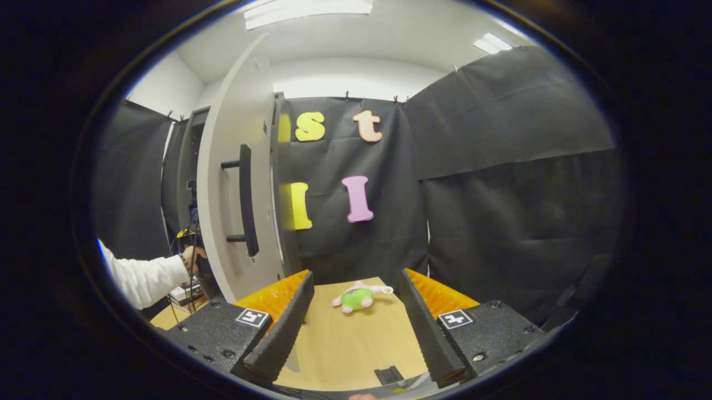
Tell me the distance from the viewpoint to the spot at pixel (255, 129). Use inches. 11.6 in
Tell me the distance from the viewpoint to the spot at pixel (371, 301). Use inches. 23.6 in
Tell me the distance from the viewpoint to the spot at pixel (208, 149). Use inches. 4.9 in
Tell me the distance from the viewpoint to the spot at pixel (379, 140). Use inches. 42.2 in
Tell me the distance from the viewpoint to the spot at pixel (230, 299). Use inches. 5.3 in
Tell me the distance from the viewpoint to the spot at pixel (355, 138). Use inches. 41.7 in
